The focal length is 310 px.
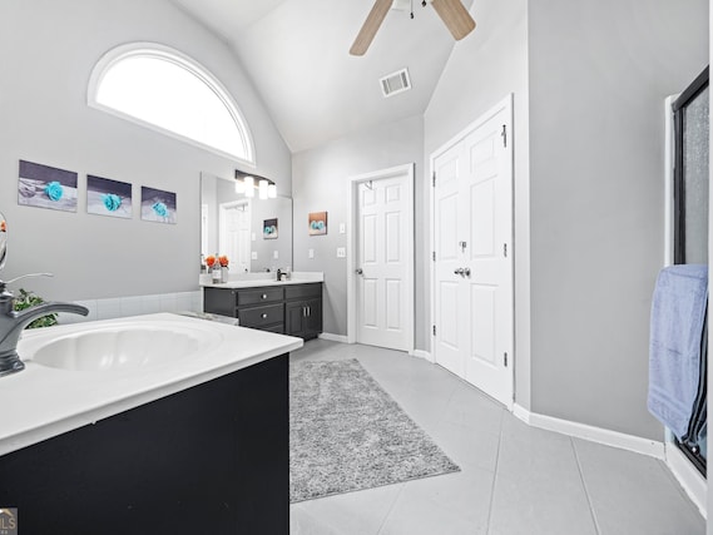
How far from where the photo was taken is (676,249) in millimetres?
1594

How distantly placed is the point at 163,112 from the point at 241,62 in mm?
1201

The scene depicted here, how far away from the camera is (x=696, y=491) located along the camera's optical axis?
52.7 inches

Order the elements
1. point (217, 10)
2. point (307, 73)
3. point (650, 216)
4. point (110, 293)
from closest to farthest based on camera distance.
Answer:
point (650, 216), point (110, 293), point (217, 10), point (307, 73)

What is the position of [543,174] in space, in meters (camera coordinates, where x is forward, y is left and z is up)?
(1.90, -1.09, 0.55)

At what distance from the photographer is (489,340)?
2355 mm

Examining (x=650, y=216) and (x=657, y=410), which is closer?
(x=657, y=410)

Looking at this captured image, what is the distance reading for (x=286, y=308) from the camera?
11.3 ft

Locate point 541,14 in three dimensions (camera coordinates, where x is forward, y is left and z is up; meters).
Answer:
(1.89, -1.07, 1.48)

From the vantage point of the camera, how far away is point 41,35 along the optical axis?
6.15 feet

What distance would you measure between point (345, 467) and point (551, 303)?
1.45 m

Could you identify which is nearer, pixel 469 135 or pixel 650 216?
pixel 650 216

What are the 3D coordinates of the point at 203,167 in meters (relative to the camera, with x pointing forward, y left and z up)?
(2.89, 1.48, 0.96)

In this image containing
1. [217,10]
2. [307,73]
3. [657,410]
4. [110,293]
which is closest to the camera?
[657,410]

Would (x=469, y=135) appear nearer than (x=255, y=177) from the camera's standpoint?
Yes

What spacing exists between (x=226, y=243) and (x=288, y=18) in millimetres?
2226

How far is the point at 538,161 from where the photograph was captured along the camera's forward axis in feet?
6.28

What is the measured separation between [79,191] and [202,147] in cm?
113

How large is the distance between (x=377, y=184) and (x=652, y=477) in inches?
121

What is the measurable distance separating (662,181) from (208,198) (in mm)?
3245

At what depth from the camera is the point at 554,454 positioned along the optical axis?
163 centimetres

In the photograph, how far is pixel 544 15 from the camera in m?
1.88

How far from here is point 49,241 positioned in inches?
75.3
